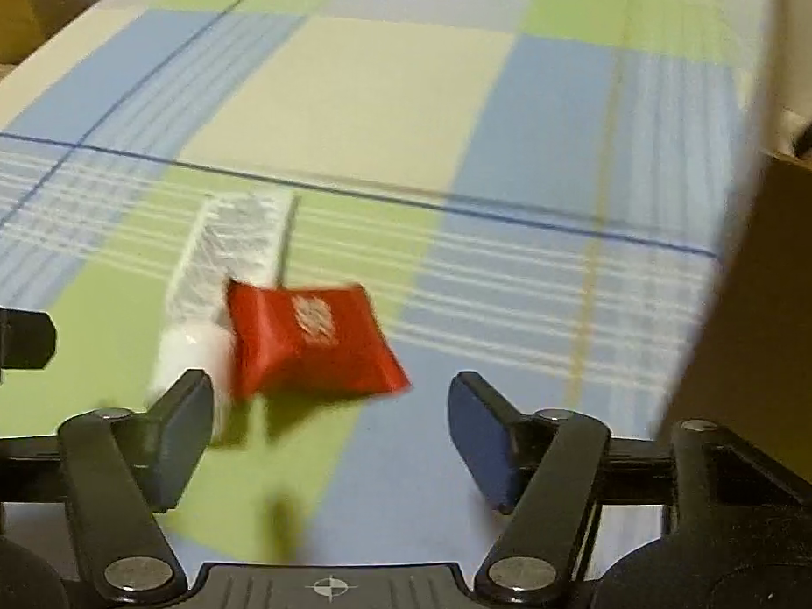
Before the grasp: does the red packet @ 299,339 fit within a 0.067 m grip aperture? Yes
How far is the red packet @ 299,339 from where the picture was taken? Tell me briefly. It's about 0.205 m away.
